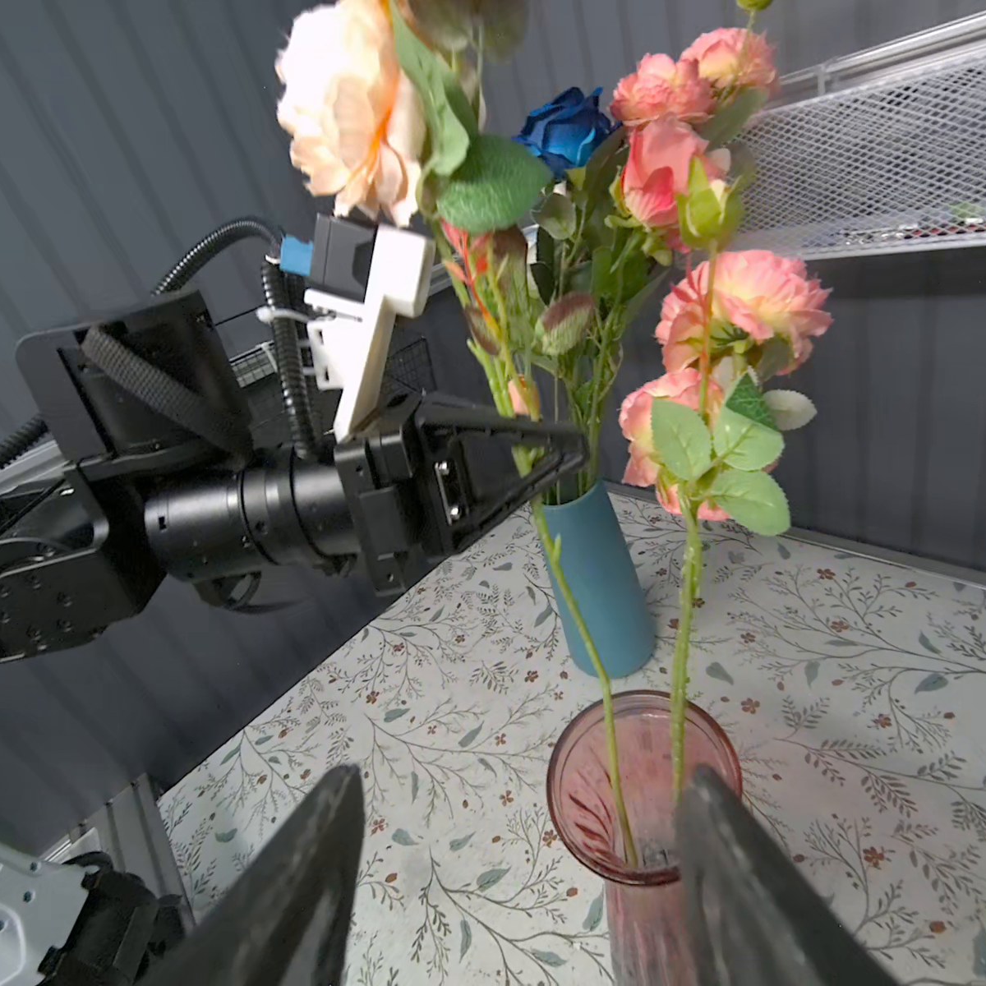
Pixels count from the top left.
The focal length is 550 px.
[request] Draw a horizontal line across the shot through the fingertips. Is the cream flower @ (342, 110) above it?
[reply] Yes.
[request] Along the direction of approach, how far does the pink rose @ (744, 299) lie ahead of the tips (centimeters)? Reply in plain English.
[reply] For the fingertips to be even with the pink rose @ (744, 299), the arm must advance 18.9 cm.
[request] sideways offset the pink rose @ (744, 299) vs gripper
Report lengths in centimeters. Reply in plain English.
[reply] I need to move sideways to line up with the pink rose @ (744, 299), and the move is 10.2 cm right.
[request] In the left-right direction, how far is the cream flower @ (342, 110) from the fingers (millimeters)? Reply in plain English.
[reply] Lining my fingers up with the cream flower @ (342, 110) takes a sideways move of 60 mm left.
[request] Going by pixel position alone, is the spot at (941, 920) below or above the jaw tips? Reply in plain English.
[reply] In the camera image, the spot at (941, 920) is below the jaw tips.
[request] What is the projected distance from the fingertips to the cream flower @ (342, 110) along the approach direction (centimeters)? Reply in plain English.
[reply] The forward offset of the cream flower @ (342, 110) from the gripper's fingertips along the gripper's pointing direction is 16.7 cm.
